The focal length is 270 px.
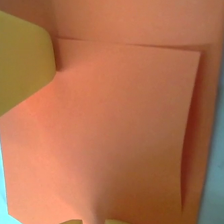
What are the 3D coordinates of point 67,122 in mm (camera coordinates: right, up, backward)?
(-15, -3, -89)

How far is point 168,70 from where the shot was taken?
6.4cm

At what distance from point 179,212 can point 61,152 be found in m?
0.046

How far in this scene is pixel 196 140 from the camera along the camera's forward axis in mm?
63

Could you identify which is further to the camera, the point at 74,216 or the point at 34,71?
the point at 74,216

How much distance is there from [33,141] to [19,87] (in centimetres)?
4.5

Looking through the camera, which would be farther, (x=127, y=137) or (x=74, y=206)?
(x=74, y=206)

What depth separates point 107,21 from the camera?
0.231 feet

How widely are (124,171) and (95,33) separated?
0.040 m

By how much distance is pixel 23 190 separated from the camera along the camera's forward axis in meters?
0.119

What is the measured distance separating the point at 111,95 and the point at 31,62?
0.076ft

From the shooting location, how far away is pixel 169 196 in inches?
2.81

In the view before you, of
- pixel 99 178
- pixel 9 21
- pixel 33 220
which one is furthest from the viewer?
pixel 33 220

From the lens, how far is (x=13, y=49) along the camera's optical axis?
0.062 metres

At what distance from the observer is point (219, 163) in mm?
61

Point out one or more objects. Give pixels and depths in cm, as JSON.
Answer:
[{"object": "orange paper", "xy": [107, 136], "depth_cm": 8.0}]

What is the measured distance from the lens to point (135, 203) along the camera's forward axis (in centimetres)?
7.9

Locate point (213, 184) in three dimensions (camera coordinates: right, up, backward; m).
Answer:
(0.024, -0.017, -0.063)
